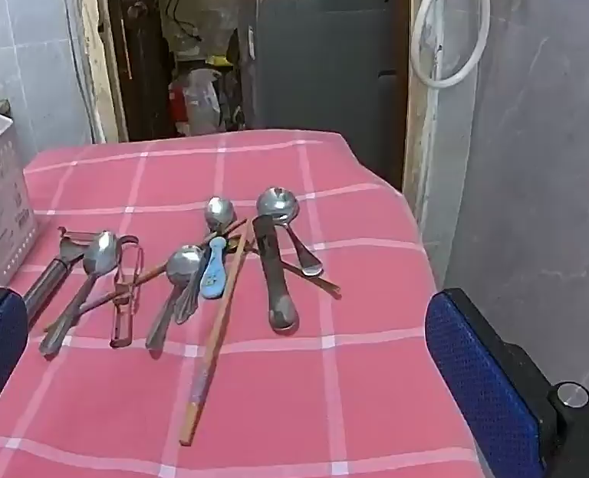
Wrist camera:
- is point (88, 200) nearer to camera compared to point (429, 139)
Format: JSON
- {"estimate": true}
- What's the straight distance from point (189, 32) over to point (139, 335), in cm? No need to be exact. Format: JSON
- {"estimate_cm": 195}
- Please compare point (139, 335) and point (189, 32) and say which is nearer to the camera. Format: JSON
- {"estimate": "point (139, 335)"}
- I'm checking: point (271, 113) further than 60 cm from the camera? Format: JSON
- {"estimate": true}
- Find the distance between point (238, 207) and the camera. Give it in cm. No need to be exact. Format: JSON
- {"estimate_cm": 51}
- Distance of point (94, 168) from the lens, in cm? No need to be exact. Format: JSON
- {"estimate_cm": 57}
